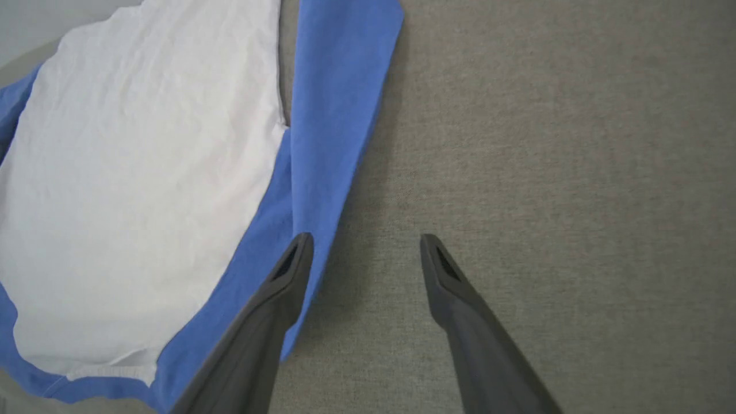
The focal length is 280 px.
Q1. What depth would a depth sensor at the camera report for pixel 627,299?
A1. The depth is 5.2 inches.

Q2. How far does pixel 669,381 sit from pixel 382,137?
A2. roughly 7.6 inches

Q3. How far would I have to move to get from pixel 627,299 to pixel 516,157 in a straight line?
A3. It comes to 3.5 inches.

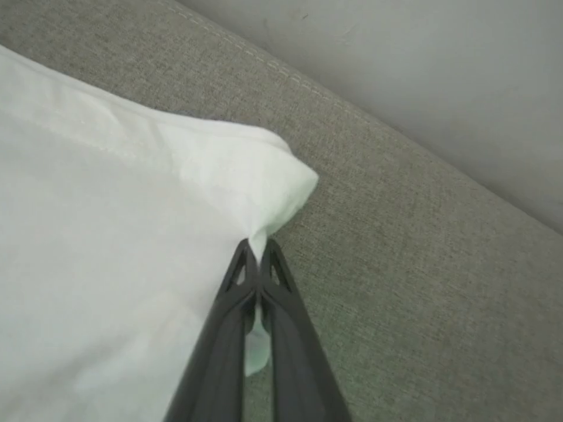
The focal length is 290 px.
Q4. What depth would a depth sensor at the camera report for pixel 76,228?
A4. The depth is 4.0 inches.

Q5. How far does pixel 71,153 sit from pixel 439,78?
A5. roughly 8.7 inches

Q6. How far would I have to move to get from pixel 213,196 to pixel 204,48 in a straight line?
A6. It comes to 2.8 inches.

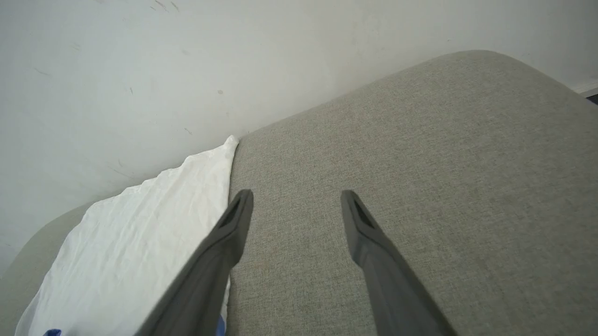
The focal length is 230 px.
Q7. What depth would a depth sensor at the camera report for pixel 367,175?
A7. The depth is 9.2 inches.

Q8. How far does pixel 103,70 sit from pixel 55,94?
A8. roughly 5.1 inches

Q9. How far would I have to move to get from pixel 207,247 to pixel 508,271 in a straight line?
A9. It comes to 7.3 inches.

